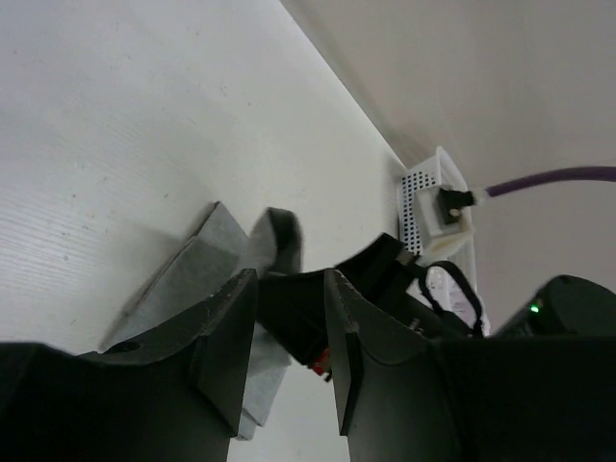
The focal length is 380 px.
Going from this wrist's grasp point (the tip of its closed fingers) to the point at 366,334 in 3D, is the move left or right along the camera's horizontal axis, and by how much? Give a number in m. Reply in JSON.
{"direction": "right", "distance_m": 0.019}

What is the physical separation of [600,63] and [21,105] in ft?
2.52

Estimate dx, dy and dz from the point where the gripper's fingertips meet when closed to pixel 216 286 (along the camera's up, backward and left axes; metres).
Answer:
(-0.032, -0.218, 0.078)

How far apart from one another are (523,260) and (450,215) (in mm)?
712

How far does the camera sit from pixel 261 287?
26.1cm

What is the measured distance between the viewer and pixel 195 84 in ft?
1.26

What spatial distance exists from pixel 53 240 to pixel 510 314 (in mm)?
859

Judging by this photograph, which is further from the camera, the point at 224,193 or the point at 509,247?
the point at 509,247

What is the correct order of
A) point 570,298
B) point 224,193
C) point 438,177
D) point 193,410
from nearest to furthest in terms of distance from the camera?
1. point 193,410
2. point 570,298
3. point 224,193
4. point 438,177

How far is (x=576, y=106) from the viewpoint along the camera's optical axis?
0.68m

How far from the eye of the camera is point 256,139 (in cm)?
45.2

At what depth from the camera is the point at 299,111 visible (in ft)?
1.77

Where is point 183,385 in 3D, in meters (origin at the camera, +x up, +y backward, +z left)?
(-0.027, -0.067, 0.021)

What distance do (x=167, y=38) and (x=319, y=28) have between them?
0.31m

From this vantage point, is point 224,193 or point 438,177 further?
point 438,177

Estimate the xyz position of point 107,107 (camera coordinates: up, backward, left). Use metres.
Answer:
(0.105, -0.302, 0.157)

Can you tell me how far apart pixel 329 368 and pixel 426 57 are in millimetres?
581

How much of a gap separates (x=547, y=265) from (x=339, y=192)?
1.756ft

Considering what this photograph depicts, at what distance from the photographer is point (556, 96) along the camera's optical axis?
2.171ft

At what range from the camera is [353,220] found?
0.63 meters

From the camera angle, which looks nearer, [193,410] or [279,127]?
[193,410]

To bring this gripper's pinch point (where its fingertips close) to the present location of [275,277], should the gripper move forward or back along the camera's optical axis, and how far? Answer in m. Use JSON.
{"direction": "forward", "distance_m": 0.112}

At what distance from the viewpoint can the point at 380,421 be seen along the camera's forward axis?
6.1 centimetres

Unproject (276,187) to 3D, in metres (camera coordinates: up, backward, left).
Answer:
(0.062, -0.471, 0.030)

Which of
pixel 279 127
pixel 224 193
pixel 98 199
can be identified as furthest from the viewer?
pixel 279 127

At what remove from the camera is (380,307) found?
0.751ft

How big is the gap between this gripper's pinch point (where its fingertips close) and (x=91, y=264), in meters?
0.20
